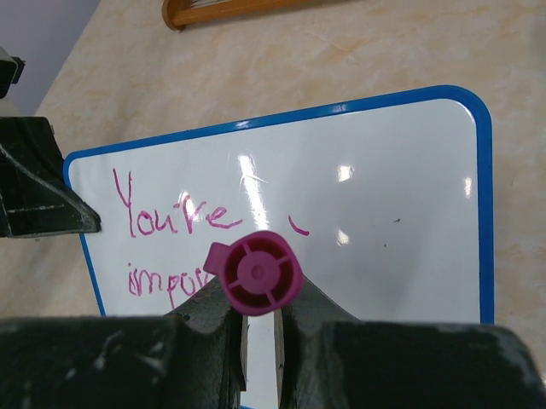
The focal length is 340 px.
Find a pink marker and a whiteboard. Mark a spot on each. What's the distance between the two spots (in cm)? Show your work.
Pink marker: at (257, 268), depth ≈ 7.5 cm
Whiteboard: at (374, 185), depth ≈ 17.2 cm
Gap across the image ≈ 6.1 cm
Depth gap = 17.2 - 7.5 = 9.7 cm
Distance = √(gap across the image² + depth gap²) = √(6.1² + 9.7²) = 11.5 cm
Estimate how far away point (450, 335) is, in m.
0.034
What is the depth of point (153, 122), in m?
0.463
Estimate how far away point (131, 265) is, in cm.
26.8
